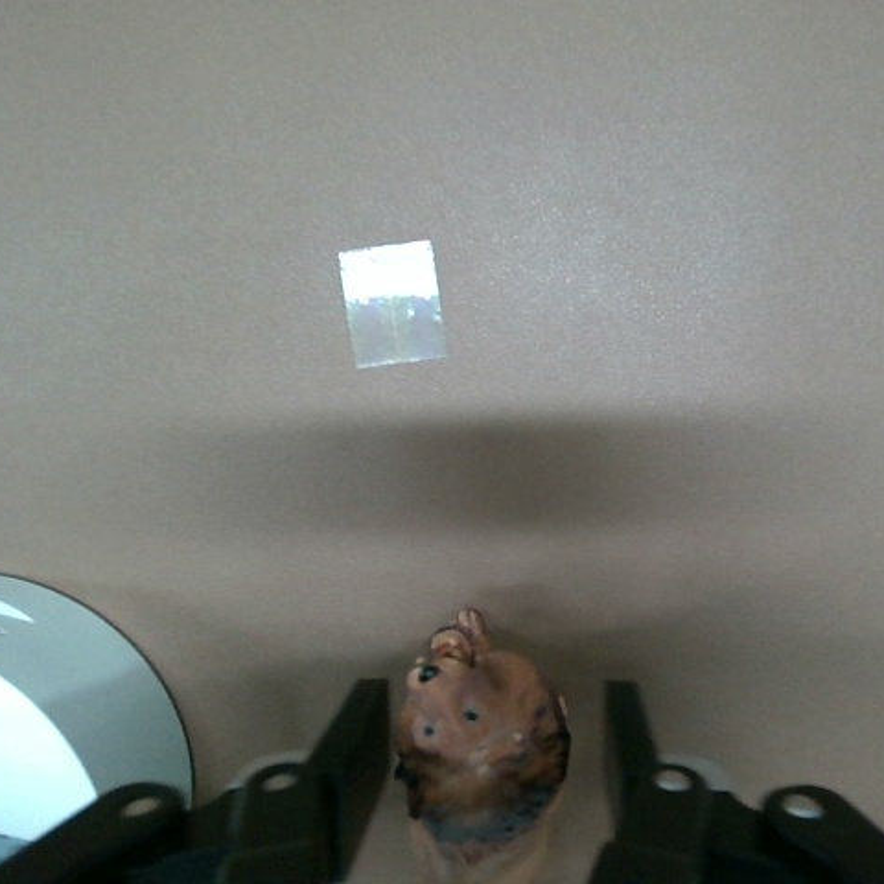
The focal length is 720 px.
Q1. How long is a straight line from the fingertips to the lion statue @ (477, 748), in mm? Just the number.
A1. 42

